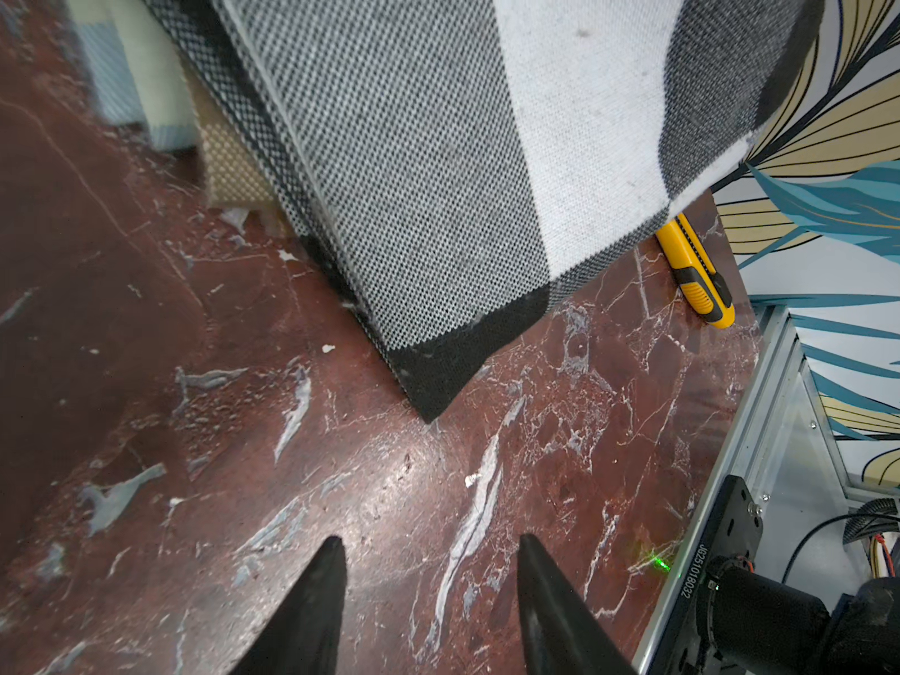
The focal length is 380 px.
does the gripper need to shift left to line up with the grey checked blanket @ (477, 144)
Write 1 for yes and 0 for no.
0
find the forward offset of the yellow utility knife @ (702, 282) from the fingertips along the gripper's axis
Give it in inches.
Roughly 9.1 in.
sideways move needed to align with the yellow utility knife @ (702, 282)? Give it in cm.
Right 22.4 cm.
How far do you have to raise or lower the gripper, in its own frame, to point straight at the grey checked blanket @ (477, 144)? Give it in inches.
Up 3.3 in.
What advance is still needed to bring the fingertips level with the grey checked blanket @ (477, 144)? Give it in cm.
Roughly 8.7 cm.
